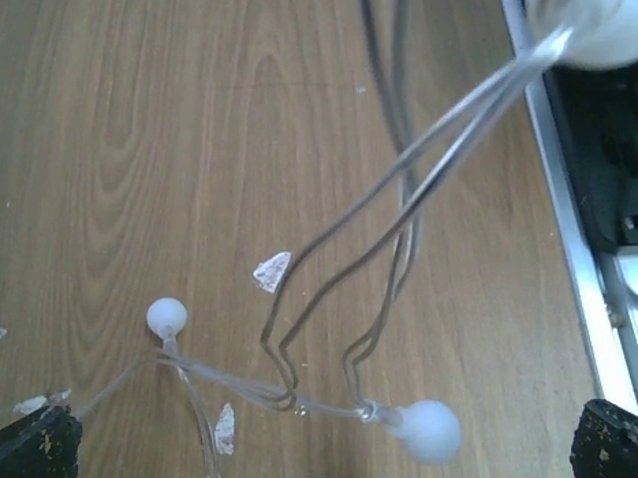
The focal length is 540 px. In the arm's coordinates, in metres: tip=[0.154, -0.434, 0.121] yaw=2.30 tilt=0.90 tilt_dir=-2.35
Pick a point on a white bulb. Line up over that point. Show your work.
White bulb: at (429, 430)
Where the gripper would land: (349, 470)
Gap right in the picture ≈ 0.030 m
Gap up in the picture ≈ 0.012 m
Picture right, in the arm's axes = (cos(yaw), sin(yaw)) = (cos(2.30), sin(2.30)) = (-0.666, 0.746)
Picture up, in the arm's axes = (-sin(yaw), cos(yaw)) = (-0.746, -0.666)
Move = gap right × picture right + gap up × picture up = 0.030 × (-0.666, 0.746) + 0.012 × (-0.746, -0.666) = (-0.029, 0.014) m
Target = tip + move = (0.154, -0.434) + (-0.029, 0.014) = (0.125, -0.420) m
Length of the move = √((-0.029)² + 0.014²) = 0.032 m
Lined up to begin with (within 0.02 m)? 0.032 ≥ 0.02, so no
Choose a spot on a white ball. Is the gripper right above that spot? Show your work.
White ball: at (165, 316)
Where the gripper would land: (349, 470)
Gap right in the picture ≈ -0.074 m
Gap up in the picture ≈ 0.060 m
Picture right, in the arm's axes = (cos(yaw), sin(yaw)) = (cos(2.30), sin(2.30)) = (-0.666, 0.746)
Picture up, in the arm's axes = (-sin(yaw), cos(yaw)) = (-0.746, -0.666)
Move = gap right × picture right + gap up × picture up = -0.074 × (-0.666, 0.746) + 0.060 × (-0.746, -0.666) = (0.005, -0.095) m
Target = tip + move = (0.154, -0.434) + (0.005, -0.095) = (0.159, -0.529) m
Length of the move = √(0.005² + (-0.095)²) = 0.095 m
Lined up (within 0.02 m)? 0.095 ≥ 0.02, so no
